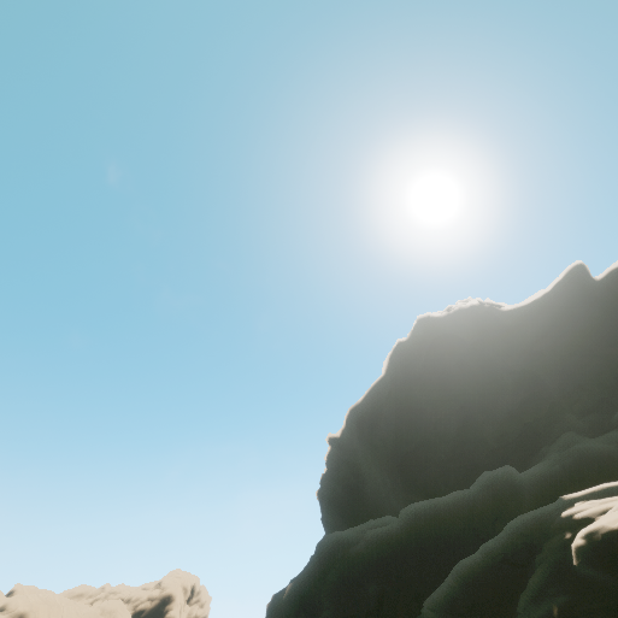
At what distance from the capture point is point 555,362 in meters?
38.9

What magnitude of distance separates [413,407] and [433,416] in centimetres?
204

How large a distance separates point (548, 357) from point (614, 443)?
14.2 meters

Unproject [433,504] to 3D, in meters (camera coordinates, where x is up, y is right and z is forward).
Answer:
(-12.29, 7.70, 23.26)

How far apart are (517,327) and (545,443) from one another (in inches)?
513

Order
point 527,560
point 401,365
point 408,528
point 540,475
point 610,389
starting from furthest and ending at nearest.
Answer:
1. point 401,365
2. point 610,389
3. point 540,475
4. point 408,528
5. point 527,560

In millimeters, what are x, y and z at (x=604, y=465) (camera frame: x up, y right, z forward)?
(-10094, 18647, 24213)

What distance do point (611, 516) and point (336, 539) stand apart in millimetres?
17070

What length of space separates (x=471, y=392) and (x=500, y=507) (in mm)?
16316

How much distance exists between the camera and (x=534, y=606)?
11767 mm

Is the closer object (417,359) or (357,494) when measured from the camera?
(417,359)

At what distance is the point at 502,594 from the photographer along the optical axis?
14.4 meters

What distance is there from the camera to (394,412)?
4040 centimetres

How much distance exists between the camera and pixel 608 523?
11.4 metres

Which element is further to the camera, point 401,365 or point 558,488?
point 401,365

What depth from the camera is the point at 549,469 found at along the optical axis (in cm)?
2429

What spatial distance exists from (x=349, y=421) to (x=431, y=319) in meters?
15.9

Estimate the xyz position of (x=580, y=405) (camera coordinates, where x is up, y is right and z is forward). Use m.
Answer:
(-9.07, 24.67, 35.30)

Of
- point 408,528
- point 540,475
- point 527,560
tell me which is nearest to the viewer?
point 527,560

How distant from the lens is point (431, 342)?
1656 inches

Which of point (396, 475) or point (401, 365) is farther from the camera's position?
point (401, 365)

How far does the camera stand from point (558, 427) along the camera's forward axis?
31233 millimetres

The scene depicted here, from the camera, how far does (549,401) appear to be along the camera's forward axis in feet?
118
